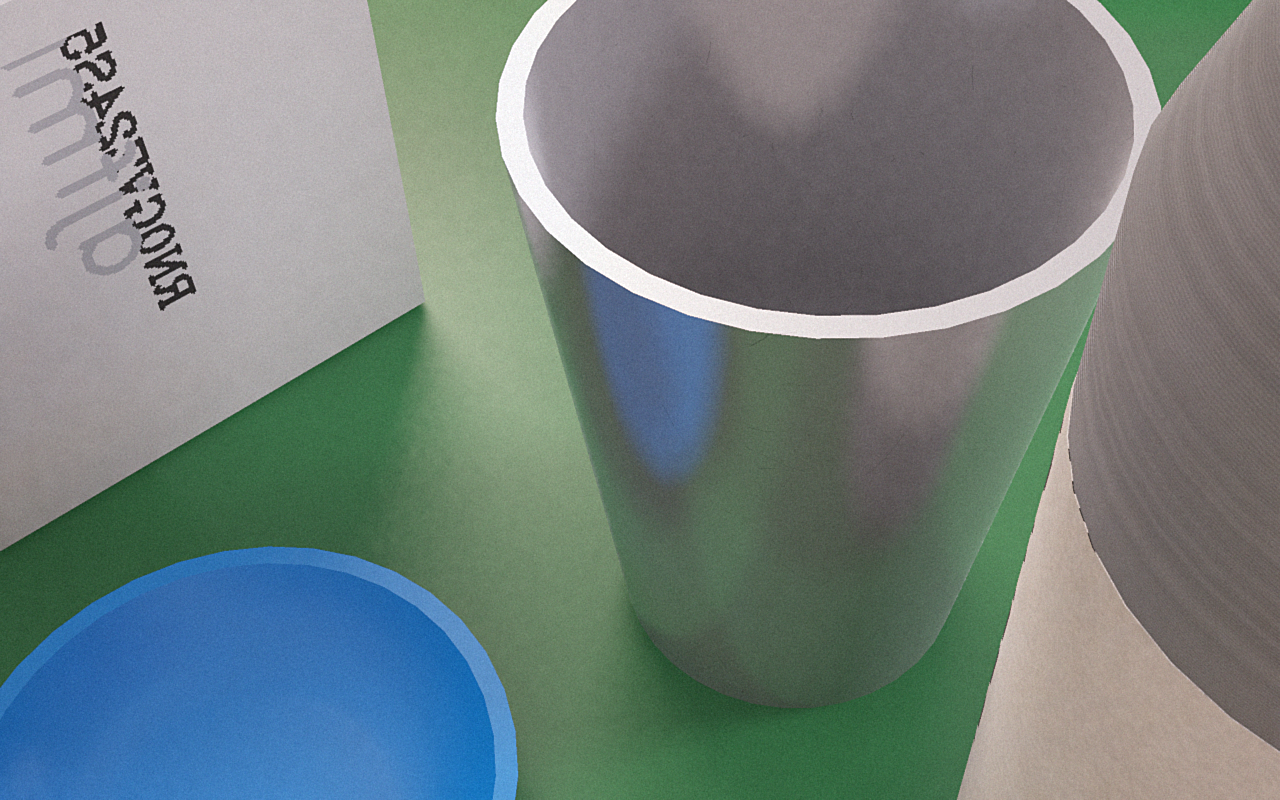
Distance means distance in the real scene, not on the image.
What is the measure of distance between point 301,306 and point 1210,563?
0.196 meters

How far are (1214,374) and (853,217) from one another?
14.1 centimetres

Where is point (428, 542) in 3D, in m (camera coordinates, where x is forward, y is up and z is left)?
(0.259, -0.023, 0.034)

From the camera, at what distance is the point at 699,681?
0.241 meters

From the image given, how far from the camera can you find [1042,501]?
13.6 centimetres

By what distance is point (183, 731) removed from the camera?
0.234m

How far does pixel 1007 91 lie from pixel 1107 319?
10.1 centimetres

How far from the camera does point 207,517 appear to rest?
0.264 metres

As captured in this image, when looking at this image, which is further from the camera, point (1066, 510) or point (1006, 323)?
point (1006, 323)

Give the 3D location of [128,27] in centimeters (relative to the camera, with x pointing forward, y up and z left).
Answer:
(21.7, 5.1, 7.0)

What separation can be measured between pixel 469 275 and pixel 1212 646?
0.208 metres

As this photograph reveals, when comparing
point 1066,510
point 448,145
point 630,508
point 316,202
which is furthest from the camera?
point 448,145

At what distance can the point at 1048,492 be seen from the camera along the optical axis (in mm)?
132

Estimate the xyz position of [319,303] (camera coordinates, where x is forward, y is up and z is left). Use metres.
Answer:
(0.274, 0.017, 0.055)

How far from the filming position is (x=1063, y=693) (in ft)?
0.424

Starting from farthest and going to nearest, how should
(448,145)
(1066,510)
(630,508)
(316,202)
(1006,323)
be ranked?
(448,145)
(316,202)
(630,508)
(1006,323)
(1066,510)

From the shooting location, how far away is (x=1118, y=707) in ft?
0.395

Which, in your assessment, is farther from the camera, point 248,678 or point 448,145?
point 448,145

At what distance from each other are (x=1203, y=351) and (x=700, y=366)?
0.076m

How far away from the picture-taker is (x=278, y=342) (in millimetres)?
273

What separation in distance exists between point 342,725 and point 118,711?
0.033 meters

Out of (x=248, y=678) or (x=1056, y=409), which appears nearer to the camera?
(x=248, y=678)

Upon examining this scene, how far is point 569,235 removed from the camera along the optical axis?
0.168 m
